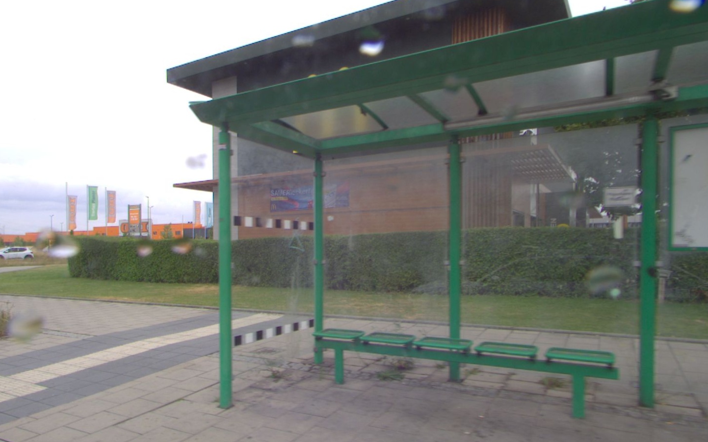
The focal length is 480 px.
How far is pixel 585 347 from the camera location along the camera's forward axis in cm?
592

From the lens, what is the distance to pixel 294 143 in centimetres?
478

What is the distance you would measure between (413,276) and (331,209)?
8.69m

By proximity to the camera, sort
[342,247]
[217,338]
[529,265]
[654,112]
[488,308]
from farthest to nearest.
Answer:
[342,247] > [529,265] > [488,308] > [217,338] > [654,112]

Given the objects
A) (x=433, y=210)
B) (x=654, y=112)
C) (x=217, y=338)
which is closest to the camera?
(x=654, y=112)

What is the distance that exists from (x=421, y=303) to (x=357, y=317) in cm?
201

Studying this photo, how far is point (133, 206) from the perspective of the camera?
6426 centimetres

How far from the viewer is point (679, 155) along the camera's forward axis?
3.89 m

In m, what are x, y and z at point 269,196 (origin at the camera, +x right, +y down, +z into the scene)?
(-3.76, -1.05, 21.21)

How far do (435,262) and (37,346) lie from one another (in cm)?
802

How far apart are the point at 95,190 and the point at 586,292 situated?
66536mm

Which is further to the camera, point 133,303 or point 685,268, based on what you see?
point 133,303

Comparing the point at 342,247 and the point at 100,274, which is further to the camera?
the point at 100,274

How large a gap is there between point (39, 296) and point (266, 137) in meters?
11.3

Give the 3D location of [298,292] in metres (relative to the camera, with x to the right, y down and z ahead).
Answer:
(-1.43, 1.74, 12.10)

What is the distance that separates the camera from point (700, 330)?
6.66 m

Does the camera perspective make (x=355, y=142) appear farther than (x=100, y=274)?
No

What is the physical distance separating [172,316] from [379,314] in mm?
3806

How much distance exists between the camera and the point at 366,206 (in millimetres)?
18876

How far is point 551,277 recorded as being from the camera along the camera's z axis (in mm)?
10230

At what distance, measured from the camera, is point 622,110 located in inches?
155

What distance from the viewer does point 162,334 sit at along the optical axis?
22.8ft

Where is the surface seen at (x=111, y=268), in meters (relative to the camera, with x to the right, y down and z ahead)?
(-9.07, 1.69, 17.20)
